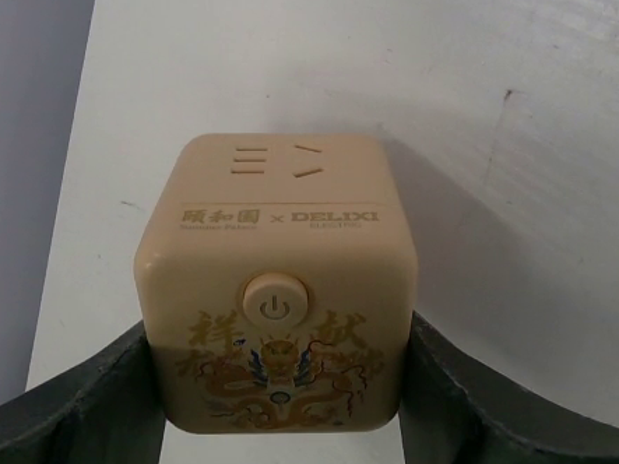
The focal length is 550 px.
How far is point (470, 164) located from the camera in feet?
0.490

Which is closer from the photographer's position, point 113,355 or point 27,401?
point 27,401

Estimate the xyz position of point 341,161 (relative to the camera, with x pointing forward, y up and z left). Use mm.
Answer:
(134, 17, -8)

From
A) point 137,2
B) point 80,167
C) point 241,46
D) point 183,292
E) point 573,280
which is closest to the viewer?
point 183,292

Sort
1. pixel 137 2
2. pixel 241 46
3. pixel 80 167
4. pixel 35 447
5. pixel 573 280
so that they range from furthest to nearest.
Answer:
pixel 80 167 > pixel 137 2 > pixel 241 46 > pixel 573 280 > pixel 35 447

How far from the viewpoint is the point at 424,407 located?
0.363 ft

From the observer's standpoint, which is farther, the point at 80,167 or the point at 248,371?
the point at 80,167

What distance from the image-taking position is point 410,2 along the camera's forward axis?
0.494 feet

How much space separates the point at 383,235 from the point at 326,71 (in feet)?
0.274

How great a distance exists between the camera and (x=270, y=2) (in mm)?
179

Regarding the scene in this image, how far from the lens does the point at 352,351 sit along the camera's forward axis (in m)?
0.114

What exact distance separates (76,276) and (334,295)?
0.223 meters

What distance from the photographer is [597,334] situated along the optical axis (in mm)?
138

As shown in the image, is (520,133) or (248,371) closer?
(248,371)

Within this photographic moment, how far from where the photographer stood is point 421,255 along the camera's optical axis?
0.538 feet

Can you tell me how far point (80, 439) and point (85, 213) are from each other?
8.13 inches

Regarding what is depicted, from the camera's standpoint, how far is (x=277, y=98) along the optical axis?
18.5cm

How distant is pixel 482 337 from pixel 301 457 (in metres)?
0.096

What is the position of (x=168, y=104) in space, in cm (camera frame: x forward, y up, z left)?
(21.9, 5.1, 5.7)

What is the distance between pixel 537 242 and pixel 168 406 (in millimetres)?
101

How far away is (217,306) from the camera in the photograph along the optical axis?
0.355ft

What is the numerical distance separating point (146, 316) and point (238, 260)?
24mm

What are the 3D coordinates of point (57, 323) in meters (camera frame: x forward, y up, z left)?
(0.312, -0.052, 0.144)
